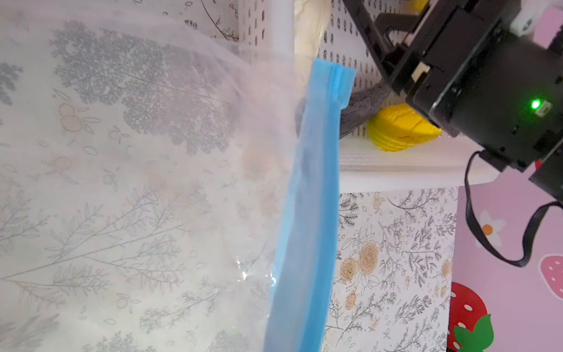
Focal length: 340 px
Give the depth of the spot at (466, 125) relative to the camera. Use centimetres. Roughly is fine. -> 21cm, roughly.
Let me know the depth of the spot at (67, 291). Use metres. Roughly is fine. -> I'd estimate 0.22m.
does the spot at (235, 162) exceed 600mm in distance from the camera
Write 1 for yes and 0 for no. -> 0
